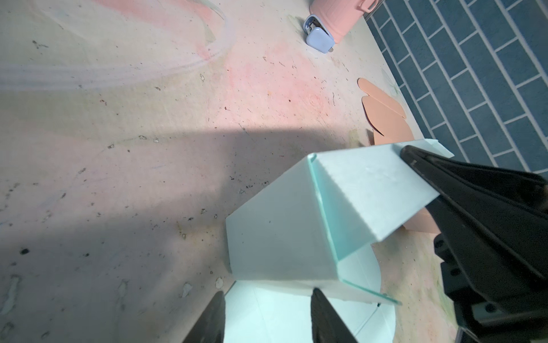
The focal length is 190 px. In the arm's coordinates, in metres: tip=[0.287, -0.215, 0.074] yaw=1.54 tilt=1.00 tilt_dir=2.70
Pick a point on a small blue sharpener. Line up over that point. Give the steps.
Small blue sharpener: at (320, 39)
Spot straight below the gripper: (218, 292)
Gap right in the image ≈ 0.140 m
Gap up in the image ≈ 0.364 m
Image right, in the arm's axes = (cos(yaw), sin(yaw)) = (cos(1.54), sin(1.54)) = (0.031, 1.000)
Image up, in the arm's axes = (-sin(yaw), cos(yaw)) = (-1.000, 0.031)
Move = gap right × image right + gap up × image up = 0.140 × (0.031, 1.000) + 0.364 × (-1.000, 0.031) = (-0.360, 0.151) m
New position = tip + move = (0.287, -0.215) + (-0.360, 0.151) = (-0.073, -0.064) m
Distance to move = √((-0.360)² + 0.151²) = 0.390 m
Already lined up (within 0.02 m)? 0.390 ≥ 0.02, so no
